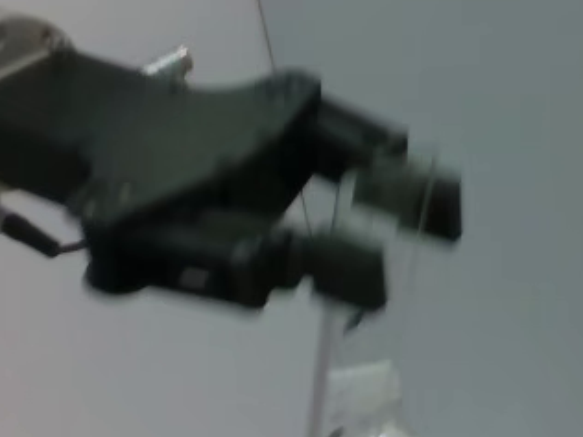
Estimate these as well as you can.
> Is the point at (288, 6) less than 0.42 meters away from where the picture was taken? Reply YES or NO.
NO
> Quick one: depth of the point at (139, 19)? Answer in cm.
Approx. 95.1 centimeters
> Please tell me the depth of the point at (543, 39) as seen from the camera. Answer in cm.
Approx. 71.6 centimeters
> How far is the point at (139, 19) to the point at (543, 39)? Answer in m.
Approx. 0.376 meters
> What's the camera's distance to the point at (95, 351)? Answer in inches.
Approx. 35.8 inches
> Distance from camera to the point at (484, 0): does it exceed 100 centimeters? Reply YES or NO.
NO
